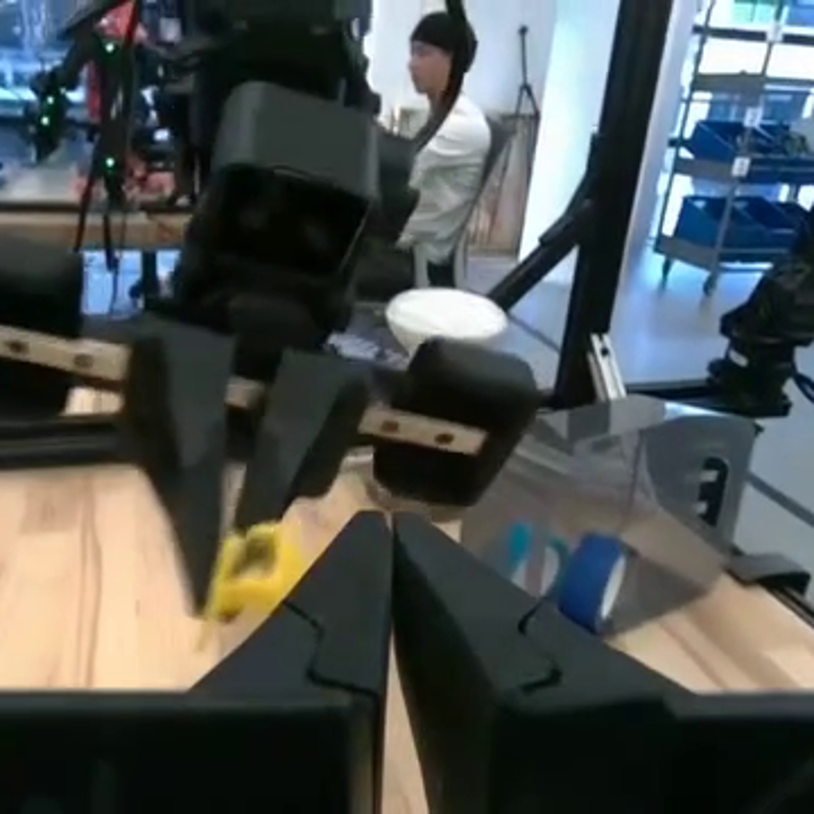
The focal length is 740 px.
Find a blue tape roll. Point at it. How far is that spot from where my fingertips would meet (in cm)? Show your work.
Where the fingertips would meet: pixel (391, 542), depth ≈ 11.0 cm
Blue tape roll: pixel (593, 575), depth ≈ 46.3 cm
Forward = object depth − fingertip depth = 46.3 − 11.0 = 35.3 cm
Right of the fingertips ≈ 16.1 cm
Down from the fingertips ≈ 8.3 cm
Total distance = √(forward² + right² + down²) = √(35.3² + 16.1² + 8.3²) = 39.7 cm
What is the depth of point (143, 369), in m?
0.219
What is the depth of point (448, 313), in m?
0.564
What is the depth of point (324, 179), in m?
0.208
